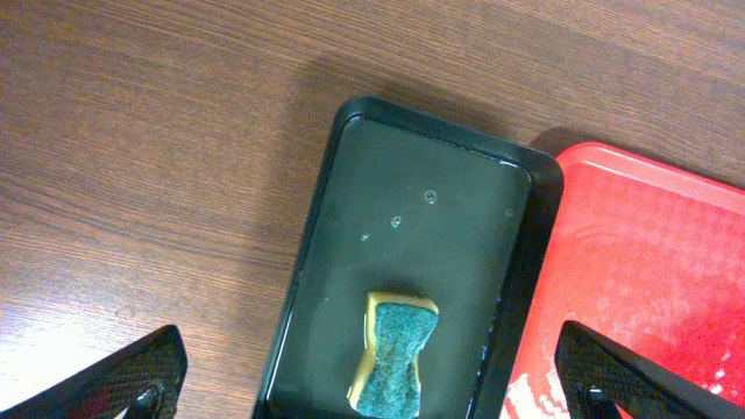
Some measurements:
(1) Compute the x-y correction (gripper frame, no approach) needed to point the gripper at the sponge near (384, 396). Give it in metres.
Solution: 0.009 m to the right and 0.189 m down
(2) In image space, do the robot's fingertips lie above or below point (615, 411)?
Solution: above
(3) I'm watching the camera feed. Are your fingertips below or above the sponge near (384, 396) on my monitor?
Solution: above
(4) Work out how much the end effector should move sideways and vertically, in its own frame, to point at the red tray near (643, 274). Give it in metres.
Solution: 0.255 m to the right and 0.138 m down
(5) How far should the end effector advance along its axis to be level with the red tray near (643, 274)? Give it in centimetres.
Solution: roughly 22.2 cm
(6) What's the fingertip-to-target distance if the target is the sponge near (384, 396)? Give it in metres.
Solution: roughly 0.230 m
